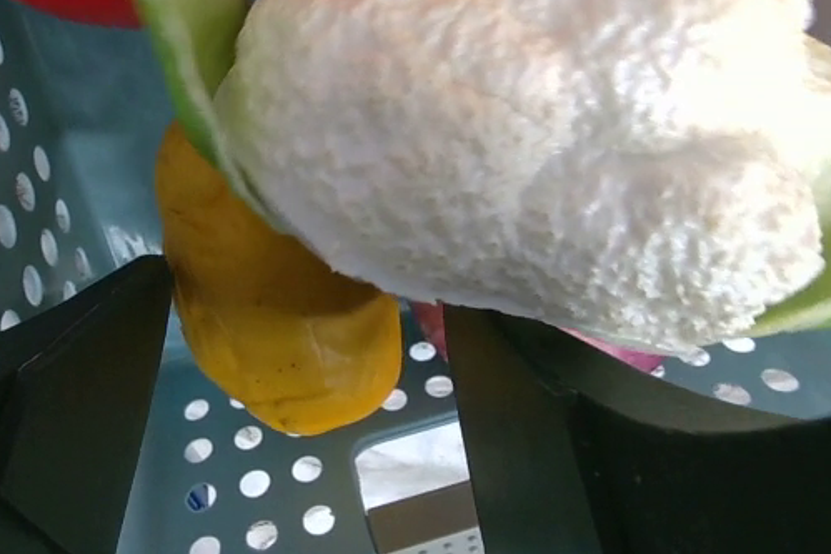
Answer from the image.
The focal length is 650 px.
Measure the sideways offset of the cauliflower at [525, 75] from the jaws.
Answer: Around 0.029 metres right.
